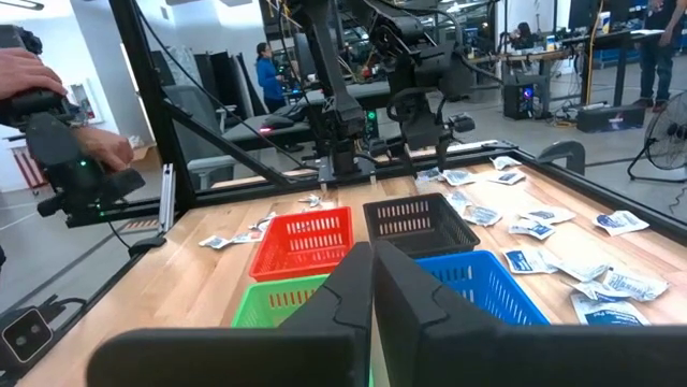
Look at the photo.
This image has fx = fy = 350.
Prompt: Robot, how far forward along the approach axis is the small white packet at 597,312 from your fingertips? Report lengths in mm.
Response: Approximately 160 millimeters.

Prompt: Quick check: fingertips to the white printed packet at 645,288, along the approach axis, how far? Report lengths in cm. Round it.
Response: 18 centimeters more.

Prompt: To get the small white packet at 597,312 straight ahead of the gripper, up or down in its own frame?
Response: In gripper coordinates, the vertical direction toward the small white packet at 597,312 is down.

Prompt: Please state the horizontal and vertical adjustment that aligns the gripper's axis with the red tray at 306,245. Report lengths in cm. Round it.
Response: Aligning the claw with the red tray at 306,245 in the end effector's frame takes 6 centimeters to the left and 19 centimeters down.

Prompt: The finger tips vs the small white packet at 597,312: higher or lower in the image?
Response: The finger tips are higher in the image.

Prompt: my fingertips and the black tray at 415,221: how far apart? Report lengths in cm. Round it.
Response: Roughly 40 centimeters.

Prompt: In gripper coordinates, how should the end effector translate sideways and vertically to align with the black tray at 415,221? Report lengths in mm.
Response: To line the gripper up with the black tray at 415,221 in its own frame, it should move 94 millimeters to the right and 156 millimeters down.

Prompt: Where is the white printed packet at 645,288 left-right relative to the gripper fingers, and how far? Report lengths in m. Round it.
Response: 0.28 meters to the right to line up with the white printed packet at 645,288.

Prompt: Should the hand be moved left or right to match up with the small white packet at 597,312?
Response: I'd say right.

